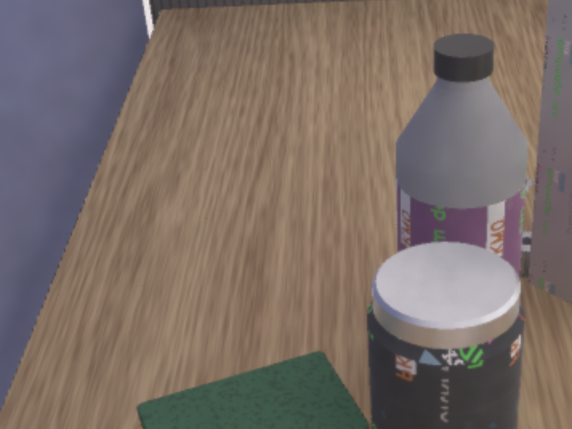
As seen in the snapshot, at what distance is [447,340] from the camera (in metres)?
0.443

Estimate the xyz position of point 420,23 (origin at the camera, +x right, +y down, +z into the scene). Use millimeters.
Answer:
(133, -187, 1031)

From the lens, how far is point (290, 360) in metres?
0.546

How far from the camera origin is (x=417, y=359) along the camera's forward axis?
450mm

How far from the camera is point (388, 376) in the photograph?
467mm

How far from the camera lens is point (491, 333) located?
0.446m

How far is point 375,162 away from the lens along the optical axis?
2.614 feet

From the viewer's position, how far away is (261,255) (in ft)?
2.292

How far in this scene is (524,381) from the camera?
56.7cm

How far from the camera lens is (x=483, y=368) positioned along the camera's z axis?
450mm
